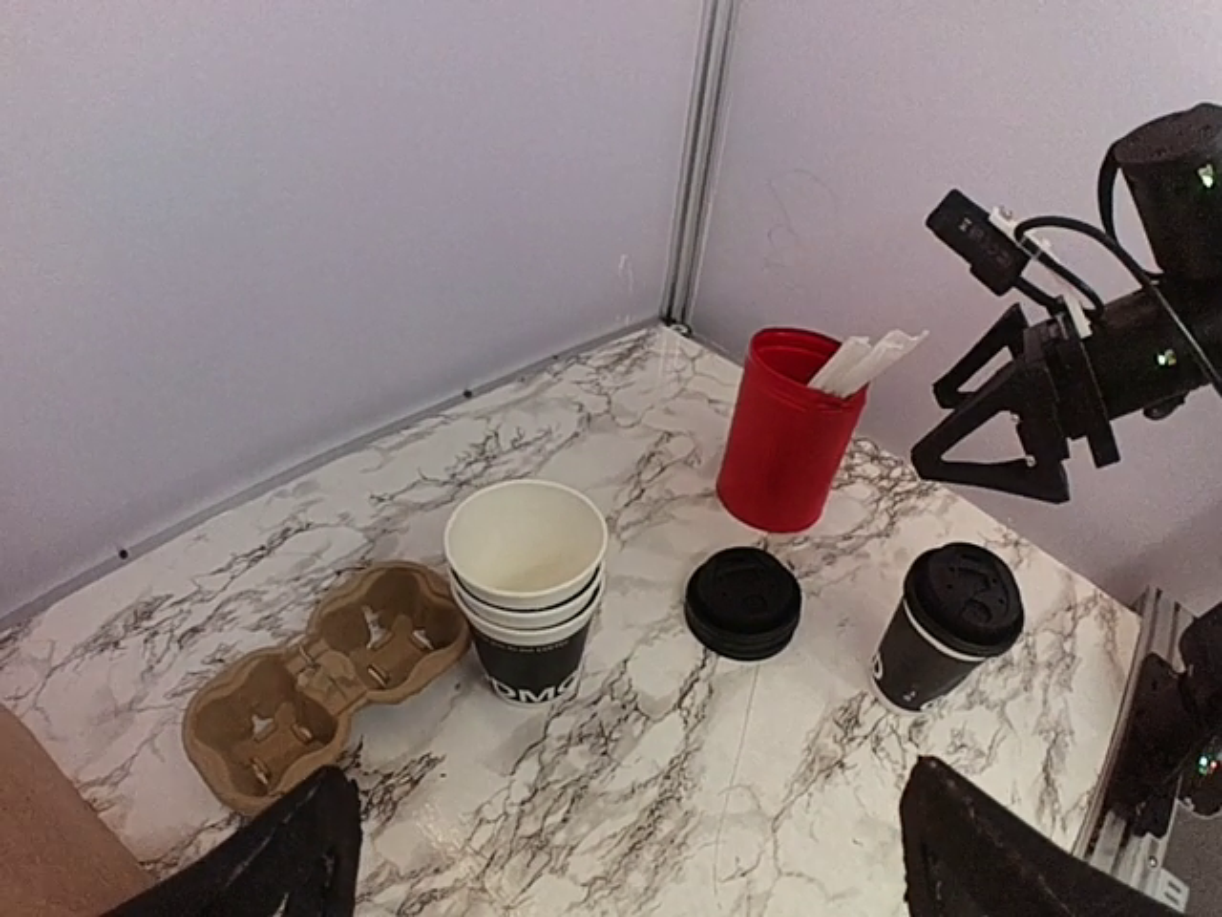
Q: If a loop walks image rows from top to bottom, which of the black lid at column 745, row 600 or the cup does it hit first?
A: The cup
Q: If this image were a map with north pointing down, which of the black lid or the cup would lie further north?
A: The black lid
